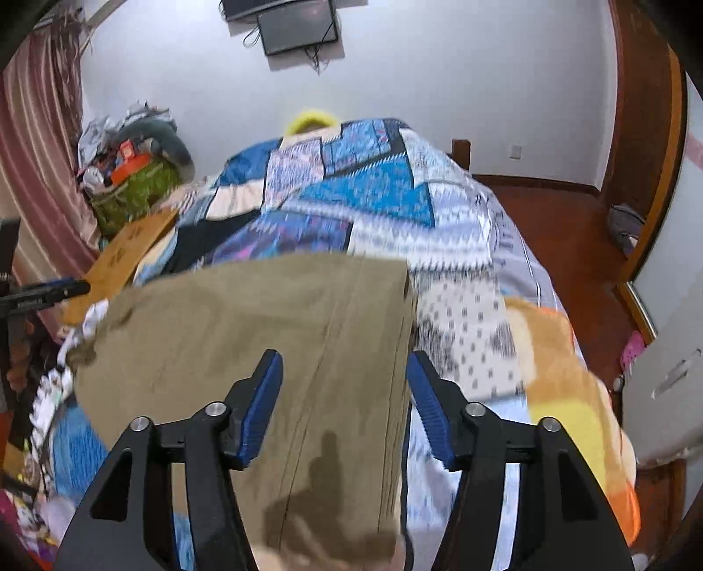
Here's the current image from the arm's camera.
Input: Please tell me whether pixel <261, 507> or pixel <547, 148> is farther from the camera. Answer in a sentence.
Output: That would be pixel <547, 148>.
Input: How far is pixel <492, 419> from pixel <564, 323>? Round it. Tell me briefly.
Output: Straight line: 0.35 metres.
Input: How long would a straight line from pixel <299, 230> to pixel <457, 94> be? Round it. Tell me briefly.
Output: Straight line: 1.47 metres.
Input: From the camera's point of view, is pixel <457, 94> or pixel <564, 323> farther away? Answer in a sentence.
Output: Pixel <457, 94> is deeper.
Input: What's nearer the camera in this picture, pixel <503, 386> or pixel <299, 230>? Tell me briefly.
Output: Pixel <503, 386>, by the look of it.
